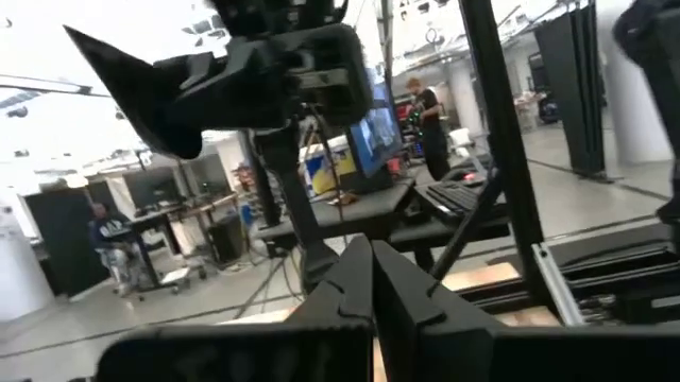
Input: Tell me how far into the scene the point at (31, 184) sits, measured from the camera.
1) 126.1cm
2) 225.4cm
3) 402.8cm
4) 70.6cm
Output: 3
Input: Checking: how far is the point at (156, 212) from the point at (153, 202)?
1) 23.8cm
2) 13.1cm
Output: 2
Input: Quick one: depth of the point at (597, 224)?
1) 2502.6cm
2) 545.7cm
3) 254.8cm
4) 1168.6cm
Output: 3
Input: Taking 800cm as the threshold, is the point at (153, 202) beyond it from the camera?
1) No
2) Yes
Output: 1
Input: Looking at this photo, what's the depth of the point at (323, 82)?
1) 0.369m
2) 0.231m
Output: 2
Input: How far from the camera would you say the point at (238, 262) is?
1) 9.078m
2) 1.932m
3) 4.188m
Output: 3
